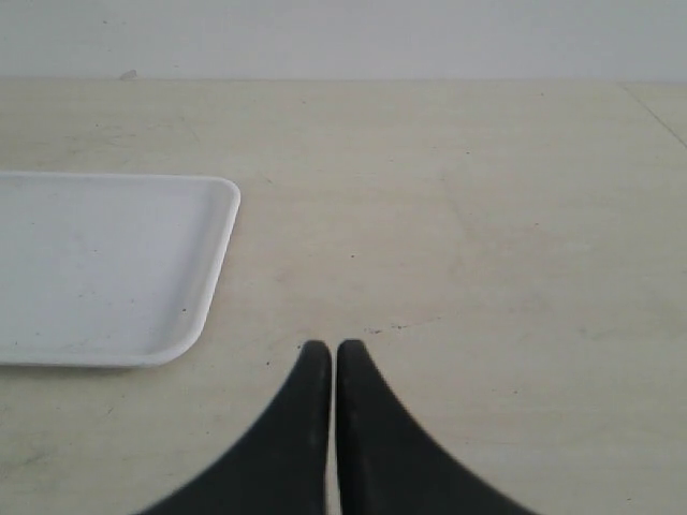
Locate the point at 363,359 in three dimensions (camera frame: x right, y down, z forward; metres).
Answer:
(0.004, 0.025, 0.106)

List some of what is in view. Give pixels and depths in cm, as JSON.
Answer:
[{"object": "tray", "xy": [98, 268], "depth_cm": 37.4}]

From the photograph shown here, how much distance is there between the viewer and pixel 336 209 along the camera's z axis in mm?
432

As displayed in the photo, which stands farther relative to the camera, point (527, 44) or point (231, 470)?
point (527, 44)

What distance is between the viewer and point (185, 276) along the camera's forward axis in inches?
14.53

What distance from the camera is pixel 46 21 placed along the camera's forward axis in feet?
1.933

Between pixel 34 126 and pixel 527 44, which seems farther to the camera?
pixel 527 44

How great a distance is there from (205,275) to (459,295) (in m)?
0.175

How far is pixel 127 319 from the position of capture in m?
0.339

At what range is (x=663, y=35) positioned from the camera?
590mm

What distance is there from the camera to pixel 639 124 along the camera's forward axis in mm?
545

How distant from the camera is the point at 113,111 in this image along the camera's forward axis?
566 mm

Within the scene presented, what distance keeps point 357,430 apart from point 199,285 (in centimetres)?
29.9

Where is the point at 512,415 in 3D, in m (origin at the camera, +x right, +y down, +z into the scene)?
(0.092, 0.097, 0.286)

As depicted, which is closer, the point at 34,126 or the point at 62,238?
the point at 62,238

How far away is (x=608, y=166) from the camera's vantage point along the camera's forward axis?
1.581ft

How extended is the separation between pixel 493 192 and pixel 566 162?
91 millimetres

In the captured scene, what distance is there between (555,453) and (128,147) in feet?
1.431
